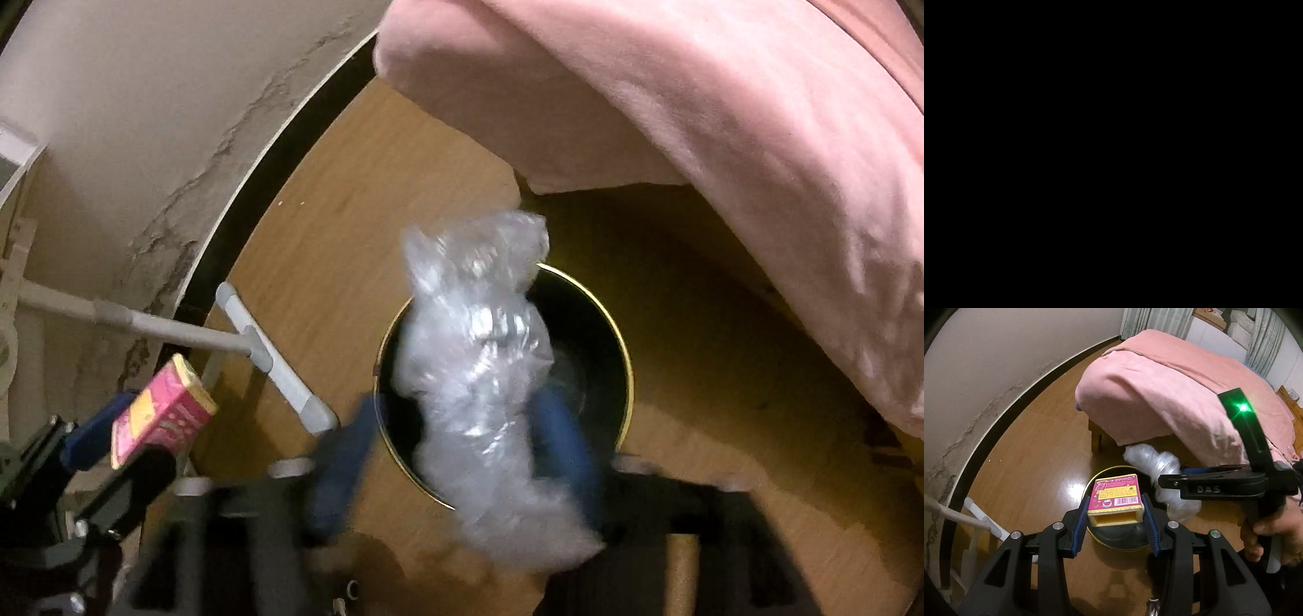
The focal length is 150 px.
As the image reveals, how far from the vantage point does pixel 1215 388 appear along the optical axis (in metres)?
0.53

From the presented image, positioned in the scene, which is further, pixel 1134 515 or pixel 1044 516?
pixel 1044 516

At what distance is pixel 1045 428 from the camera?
73.4 centimetres

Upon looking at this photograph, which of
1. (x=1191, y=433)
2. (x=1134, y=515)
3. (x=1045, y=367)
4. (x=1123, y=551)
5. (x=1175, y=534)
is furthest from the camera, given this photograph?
(x=1045, y=367)

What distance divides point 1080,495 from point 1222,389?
2.996ft

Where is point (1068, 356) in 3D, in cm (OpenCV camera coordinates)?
(-40.1, -93.9, 100.8)

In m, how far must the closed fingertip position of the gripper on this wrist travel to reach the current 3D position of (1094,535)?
0.24

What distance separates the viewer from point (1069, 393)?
91.1 centimetres

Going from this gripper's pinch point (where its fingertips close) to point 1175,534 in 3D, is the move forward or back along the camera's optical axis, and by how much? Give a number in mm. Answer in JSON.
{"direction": "back", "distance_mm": 63}

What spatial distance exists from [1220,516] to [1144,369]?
0.82 m

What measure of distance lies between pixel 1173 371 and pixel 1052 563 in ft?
2.14

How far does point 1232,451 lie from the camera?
1.120ft

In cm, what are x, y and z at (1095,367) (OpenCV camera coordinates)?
(-5.1, -26.3, 34.5)

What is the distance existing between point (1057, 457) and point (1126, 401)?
1.552 feet

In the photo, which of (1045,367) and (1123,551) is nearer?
(1123,551)

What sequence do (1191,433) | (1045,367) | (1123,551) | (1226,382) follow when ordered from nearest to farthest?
(1191,433) → (1123,551) → (1226,382) → (1045,367)

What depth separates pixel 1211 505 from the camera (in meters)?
0.64

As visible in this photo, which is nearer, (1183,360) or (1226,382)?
(1183,360)

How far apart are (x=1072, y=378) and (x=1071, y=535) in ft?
4.01

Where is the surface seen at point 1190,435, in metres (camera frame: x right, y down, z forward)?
(0.199, -0.069, 0.337)

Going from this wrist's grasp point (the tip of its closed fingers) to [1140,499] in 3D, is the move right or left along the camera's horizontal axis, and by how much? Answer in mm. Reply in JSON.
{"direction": "right", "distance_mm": 20}

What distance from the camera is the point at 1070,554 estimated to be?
0.202ft

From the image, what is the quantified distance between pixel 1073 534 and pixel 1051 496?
55.9cm

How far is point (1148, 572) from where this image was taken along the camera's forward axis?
461mm

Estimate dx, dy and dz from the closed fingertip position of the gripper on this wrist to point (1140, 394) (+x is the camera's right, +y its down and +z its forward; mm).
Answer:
(59, -183, 163)

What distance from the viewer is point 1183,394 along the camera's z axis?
0.33 m

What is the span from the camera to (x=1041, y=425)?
0.74 meters
